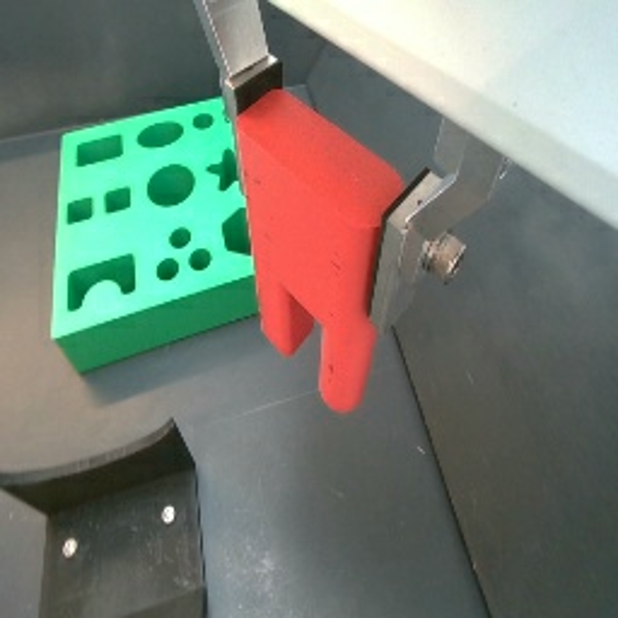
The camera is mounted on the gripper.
**Question:** The surface at (x=566, y=590) — depth? Tell me briefly.
**Answer:** Somewhere near 24.7 cm.

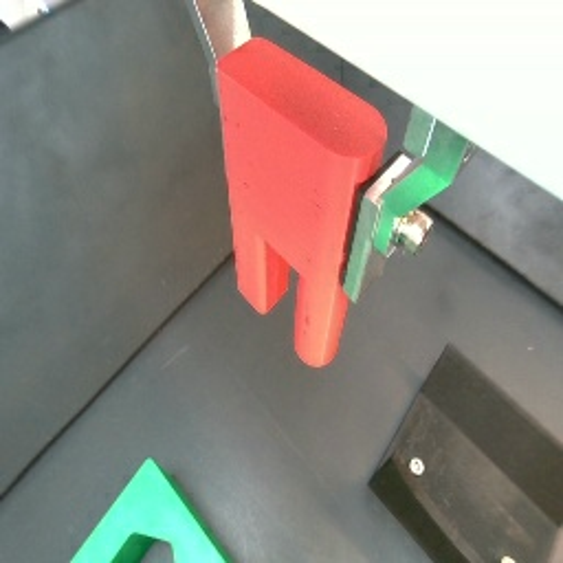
**Question:** The surface at (x=82, y=155) — depth? Tell me briefly.
**Answer:** Somewhere near 28.7 cm.

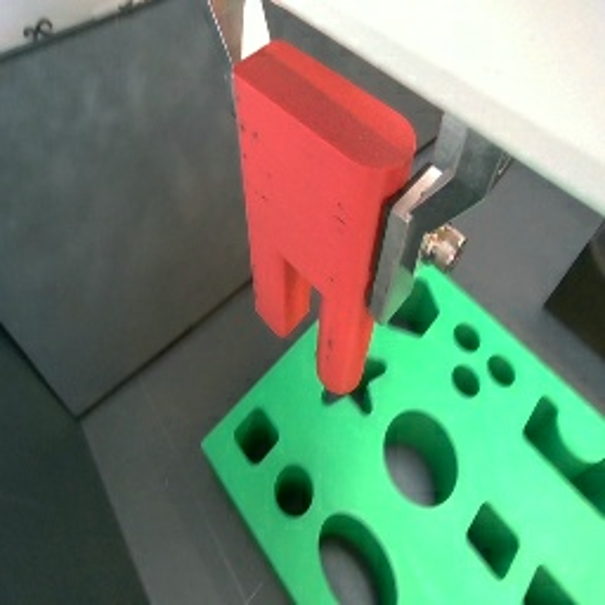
**Question:** The surface at (x=355, y=168) — depth? Tell me briefly.
**Answer:** Somewhere near 11.2 cm.

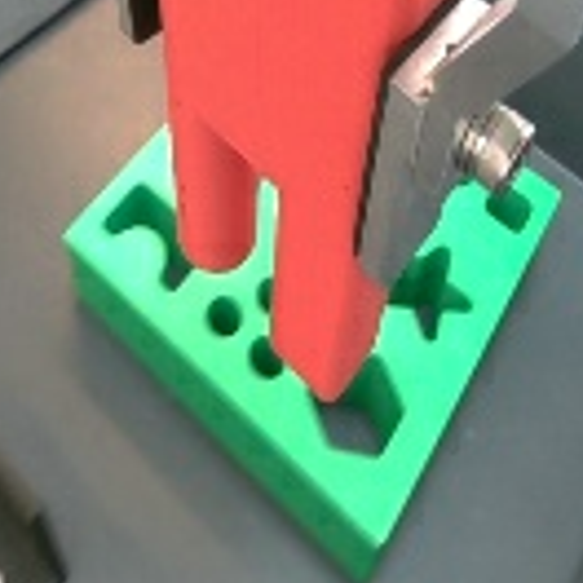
**Question:** The surface at (x=320, y=19) — depth? Tell me briefly.
**Answer:** Somewhere near 11.9 cm.

